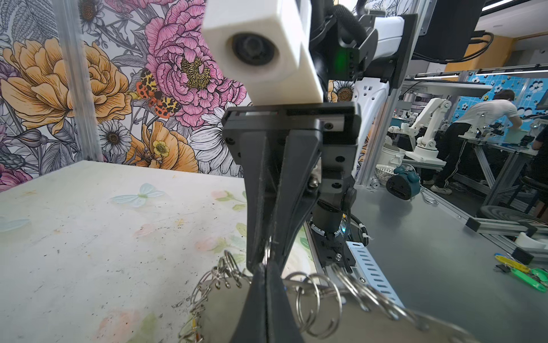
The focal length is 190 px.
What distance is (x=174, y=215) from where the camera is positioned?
0.441 metres

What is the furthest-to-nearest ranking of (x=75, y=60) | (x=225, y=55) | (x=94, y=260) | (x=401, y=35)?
(x=75, y=60) > (x=401, y=35) > (x=94, y=260) > (x=225, y=55)

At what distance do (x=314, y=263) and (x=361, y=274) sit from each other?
0.285 ft

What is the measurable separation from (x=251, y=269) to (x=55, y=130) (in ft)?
2.656

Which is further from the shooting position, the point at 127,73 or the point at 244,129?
the point at 127,73

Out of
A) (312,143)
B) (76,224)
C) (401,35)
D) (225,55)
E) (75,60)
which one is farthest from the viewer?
(75,60)

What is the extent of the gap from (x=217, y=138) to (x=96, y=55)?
43.9cm

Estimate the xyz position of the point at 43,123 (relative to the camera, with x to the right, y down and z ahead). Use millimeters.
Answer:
(-641, -112, 549)

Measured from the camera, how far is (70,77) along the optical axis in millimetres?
601

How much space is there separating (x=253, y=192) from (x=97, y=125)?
0.831 metres

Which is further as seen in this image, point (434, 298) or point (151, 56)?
point (151, 56)

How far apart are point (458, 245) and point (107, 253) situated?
0.760m

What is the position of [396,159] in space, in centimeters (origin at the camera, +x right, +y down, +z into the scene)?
(55.2, -2.0, 81.9)

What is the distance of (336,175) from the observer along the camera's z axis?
0.491 feet

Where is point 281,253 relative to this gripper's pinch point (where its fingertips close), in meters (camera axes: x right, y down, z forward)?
(0.008, -0.006, 0.010)

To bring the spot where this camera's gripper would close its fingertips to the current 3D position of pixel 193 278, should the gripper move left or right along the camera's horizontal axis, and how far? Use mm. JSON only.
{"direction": "left", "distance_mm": 118}

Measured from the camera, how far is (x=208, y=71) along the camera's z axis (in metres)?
0.631

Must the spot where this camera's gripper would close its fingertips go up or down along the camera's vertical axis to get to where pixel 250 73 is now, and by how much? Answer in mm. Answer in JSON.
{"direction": "up", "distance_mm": 89}

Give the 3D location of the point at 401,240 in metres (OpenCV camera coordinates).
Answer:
(0.326, 0.171, 0.464)

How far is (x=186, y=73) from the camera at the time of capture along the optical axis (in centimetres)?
63.2

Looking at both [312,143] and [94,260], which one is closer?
[312,143]

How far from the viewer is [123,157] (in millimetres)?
722

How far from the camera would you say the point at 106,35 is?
593 mm

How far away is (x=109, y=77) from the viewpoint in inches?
24.86

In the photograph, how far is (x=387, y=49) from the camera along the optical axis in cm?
33.6

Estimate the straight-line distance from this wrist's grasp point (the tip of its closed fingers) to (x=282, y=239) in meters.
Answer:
0.019

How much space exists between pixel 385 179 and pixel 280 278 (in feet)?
2.588
